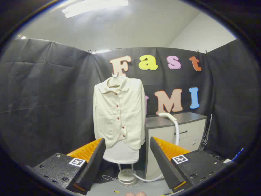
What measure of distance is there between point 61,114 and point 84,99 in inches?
12.26

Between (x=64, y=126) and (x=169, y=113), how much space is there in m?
1.11

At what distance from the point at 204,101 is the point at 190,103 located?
0.27m

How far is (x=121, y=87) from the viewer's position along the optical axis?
69.2 cm

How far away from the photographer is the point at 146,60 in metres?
1.05

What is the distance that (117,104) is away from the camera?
0.69 metres

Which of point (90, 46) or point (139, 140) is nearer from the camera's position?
point (139, 140)

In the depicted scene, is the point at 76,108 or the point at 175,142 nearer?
the point at 175,142

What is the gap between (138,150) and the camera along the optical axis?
60.7 cm

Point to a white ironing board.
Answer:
(121,154)

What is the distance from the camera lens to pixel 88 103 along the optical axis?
91.0 cm

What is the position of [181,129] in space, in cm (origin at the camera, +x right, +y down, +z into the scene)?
(38.6, 26.4, 57.8)

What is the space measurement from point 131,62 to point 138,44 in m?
0.50

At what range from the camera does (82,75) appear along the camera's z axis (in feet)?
2.83

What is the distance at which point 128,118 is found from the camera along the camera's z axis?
66.0cm

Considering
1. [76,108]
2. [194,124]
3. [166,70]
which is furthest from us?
[166,70]

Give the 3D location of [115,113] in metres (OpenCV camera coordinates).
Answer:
(-0.112, 0.132, 0.680)

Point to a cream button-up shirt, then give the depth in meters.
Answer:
(119,113), 0.674 meters

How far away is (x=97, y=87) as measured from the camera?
72.7 centimetres
